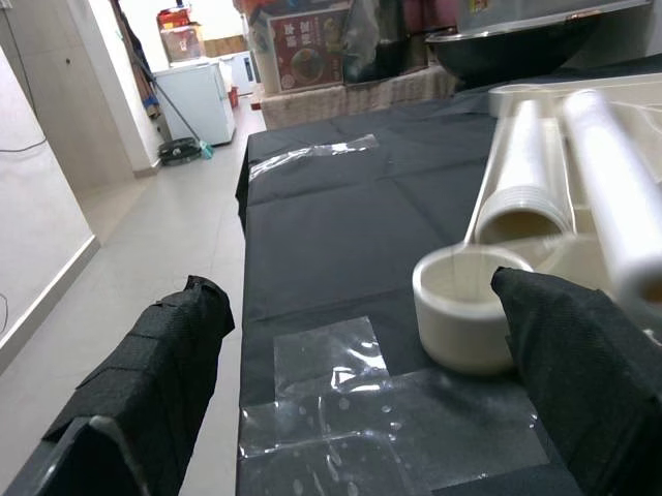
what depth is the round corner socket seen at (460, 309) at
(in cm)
18.5cm.
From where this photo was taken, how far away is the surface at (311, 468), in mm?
161mm.
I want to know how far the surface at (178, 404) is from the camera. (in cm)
7.6cm.
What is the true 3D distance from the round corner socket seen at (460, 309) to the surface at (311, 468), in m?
0.089m.
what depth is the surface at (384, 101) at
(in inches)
44.0in.
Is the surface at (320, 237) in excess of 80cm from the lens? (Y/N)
N.
